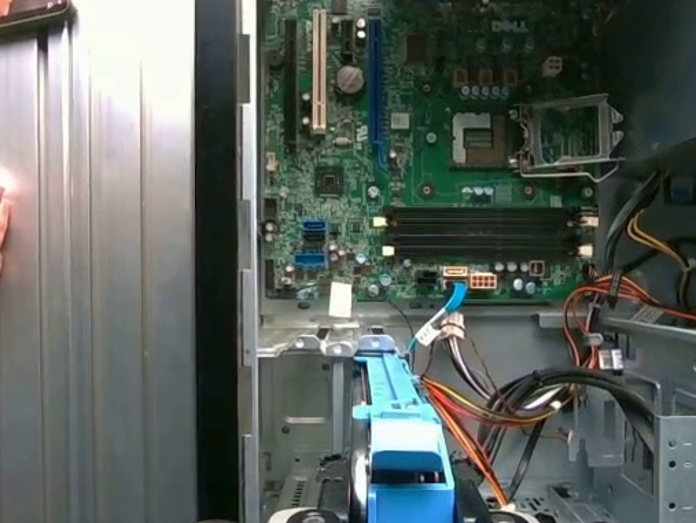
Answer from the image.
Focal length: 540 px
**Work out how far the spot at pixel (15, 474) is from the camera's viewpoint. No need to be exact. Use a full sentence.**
The picture puts the spot at pixel (15, 474) at a depth of 416 millimeters.

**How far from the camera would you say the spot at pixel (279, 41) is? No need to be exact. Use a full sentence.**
From the viewpoint of this photo, the spot at pixel (279, 41) is 403 millimeters away.

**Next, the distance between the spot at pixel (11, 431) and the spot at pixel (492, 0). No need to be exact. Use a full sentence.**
A string stretched from the spot at pixel (11, 431) to the spot at pixel (492, 0) would measure 489 millimeters.

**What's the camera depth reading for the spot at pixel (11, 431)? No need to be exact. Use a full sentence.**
The picture puts the spot at pixel (11, 431) at a depth of 417 millimeters.

